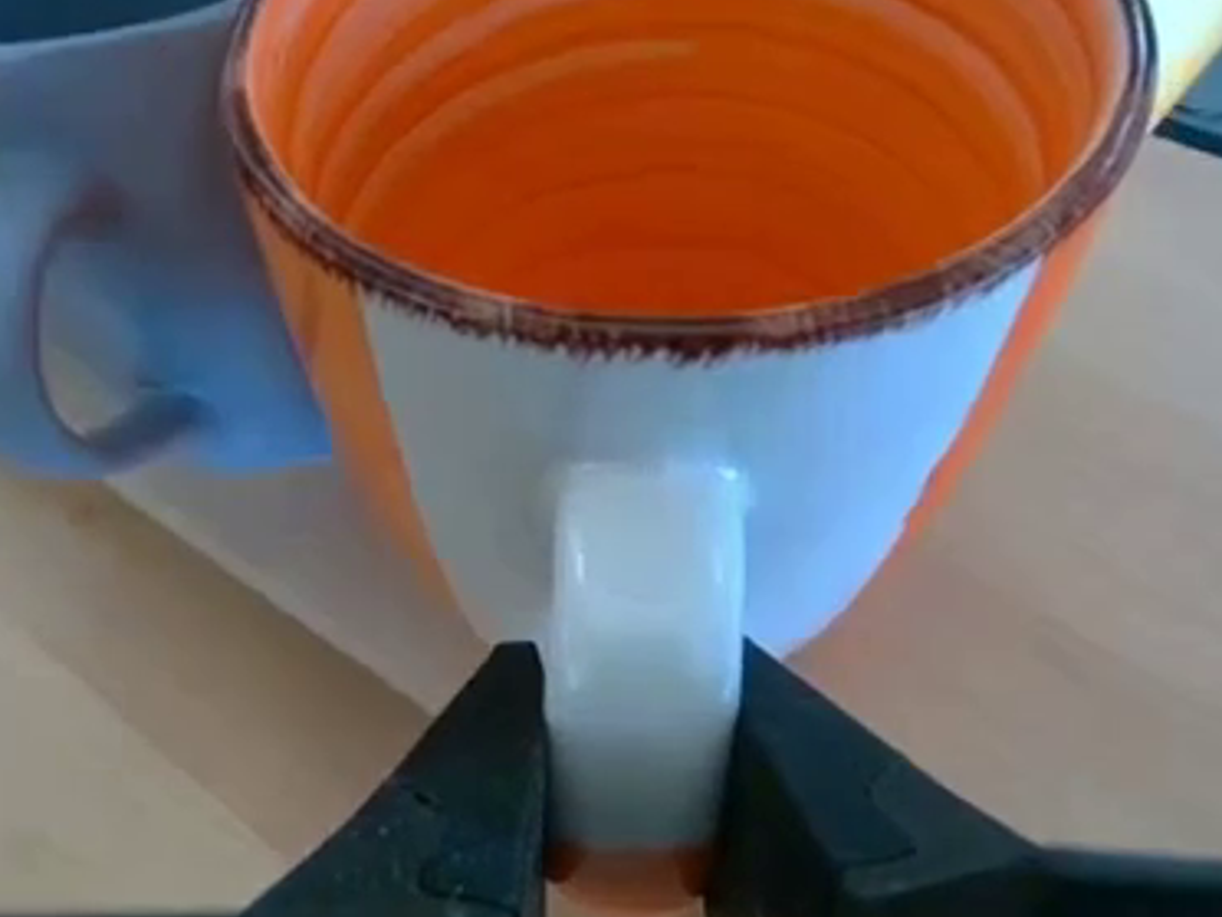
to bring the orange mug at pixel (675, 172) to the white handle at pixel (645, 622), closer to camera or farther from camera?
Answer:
closer
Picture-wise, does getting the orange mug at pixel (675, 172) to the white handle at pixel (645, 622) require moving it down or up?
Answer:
down
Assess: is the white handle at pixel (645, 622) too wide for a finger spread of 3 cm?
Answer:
nope
